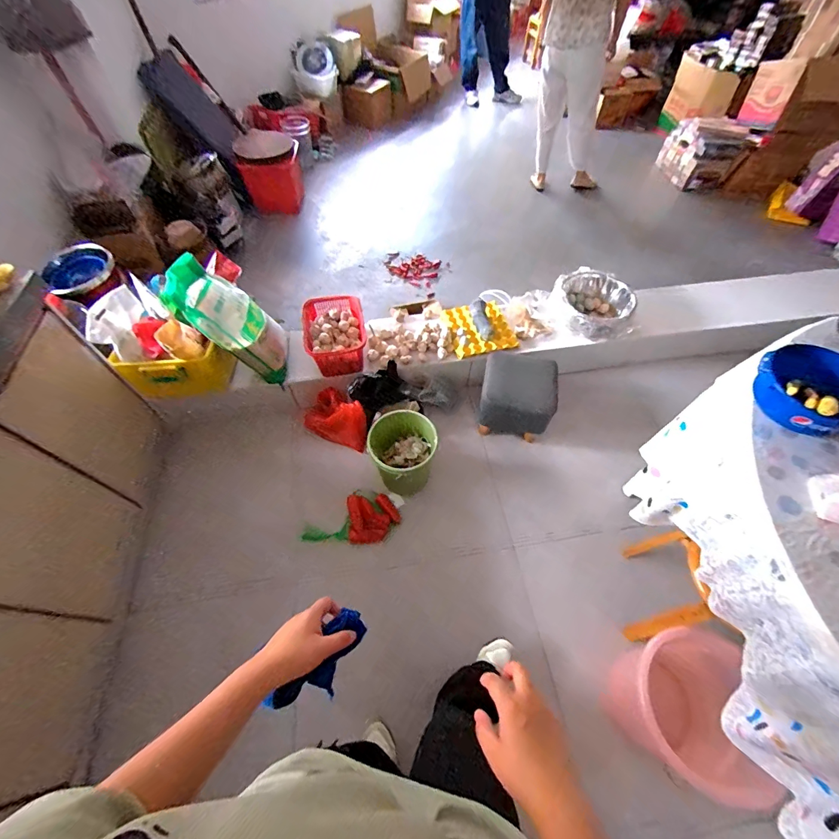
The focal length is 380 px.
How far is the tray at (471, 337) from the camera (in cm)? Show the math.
Edges: (454, 350), (517, 337)
Physical size ≈ 29.1 cm
Size in pixels = √((517 − 454)² + (350 − 337)²) = 64 px
Distance = focal length × physical size / size in pixels = 380 × 29.1 / 64 = 172.8 cm
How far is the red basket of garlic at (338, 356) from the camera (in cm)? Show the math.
Edges: (334, 296), (334, 377)
Physical size ≈ 33.6 cm
Size in pixels = 377 − 296 = 81 px
Distance = focal length × physical size / size in pixels = 380 × 33.6 / 81 = 157.6 cm
